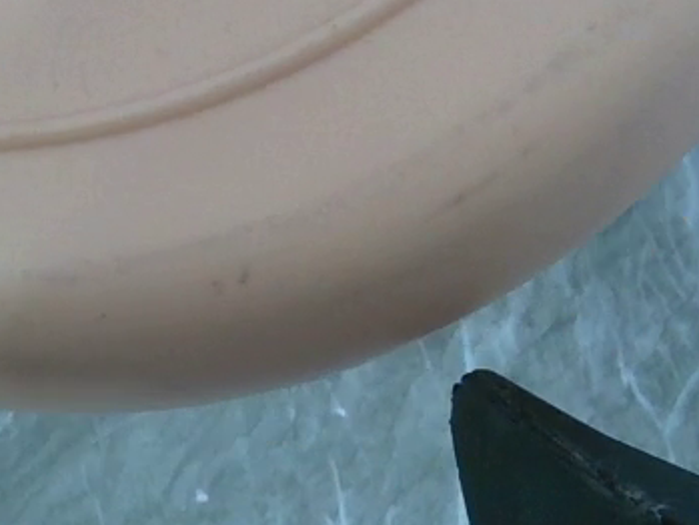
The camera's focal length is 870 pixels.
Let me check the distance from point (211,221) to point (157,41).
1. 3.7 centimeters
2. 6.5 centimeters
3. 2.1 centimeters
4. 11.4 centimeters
3
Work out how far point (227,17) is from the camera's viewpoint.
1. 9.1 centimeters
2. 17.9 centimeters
1
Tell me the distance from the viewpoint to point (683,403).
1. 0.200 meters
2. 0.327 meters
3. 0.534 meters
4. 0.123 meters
2
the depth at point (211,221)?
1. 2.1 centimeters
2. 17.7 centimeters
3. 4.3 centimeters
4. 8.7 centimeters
4
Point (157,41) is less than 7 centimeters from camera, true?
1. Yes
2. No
2
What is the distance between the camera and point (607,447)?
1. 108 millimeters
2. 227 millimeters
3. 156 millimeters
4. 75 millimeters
1
